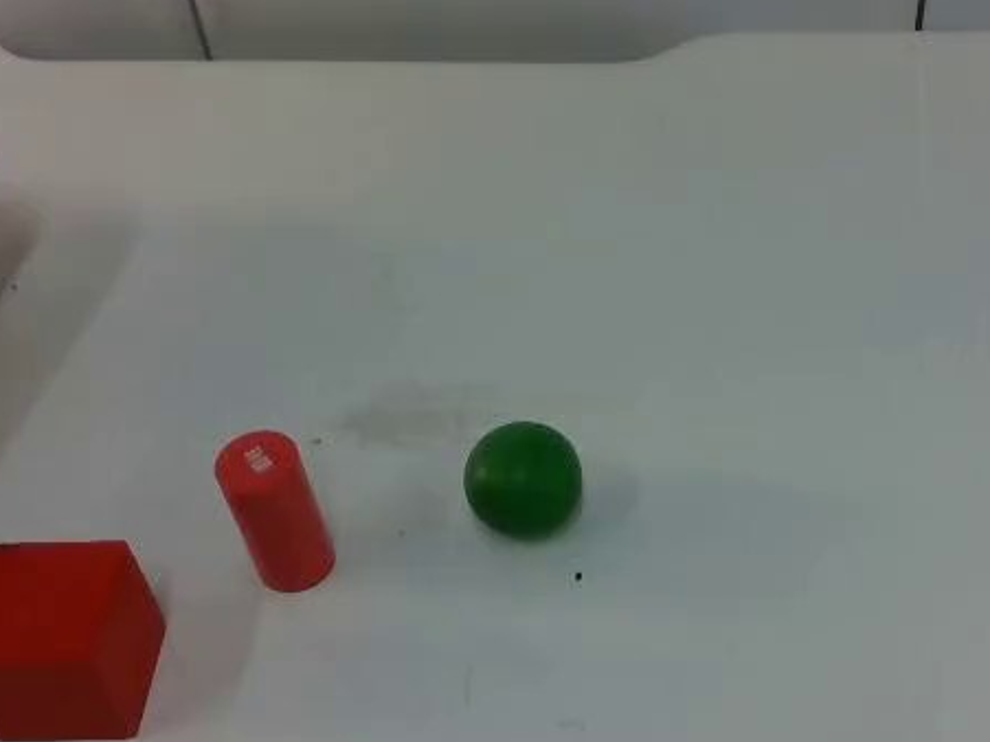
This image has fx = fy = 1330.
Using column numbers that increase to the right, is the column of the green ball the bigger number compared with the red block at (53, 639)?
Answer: Yes.
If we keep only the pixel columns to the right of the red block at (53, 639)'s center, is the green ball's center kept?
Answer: Yes.
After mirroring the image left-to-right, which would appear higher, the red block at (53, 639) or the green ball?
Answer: The green ball.
